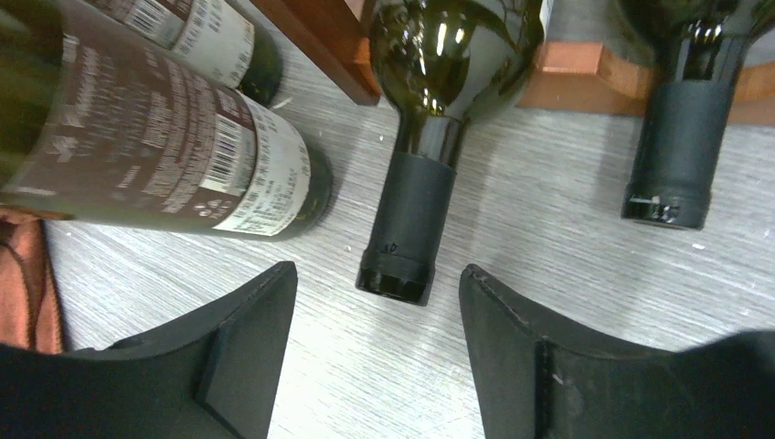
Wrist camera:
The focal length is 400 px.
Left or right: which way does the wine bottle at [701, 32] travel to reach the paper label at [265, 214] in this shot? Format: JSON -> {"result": "left"}
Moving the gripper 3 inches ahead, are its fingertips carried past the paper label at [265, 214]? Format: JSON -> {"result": true}
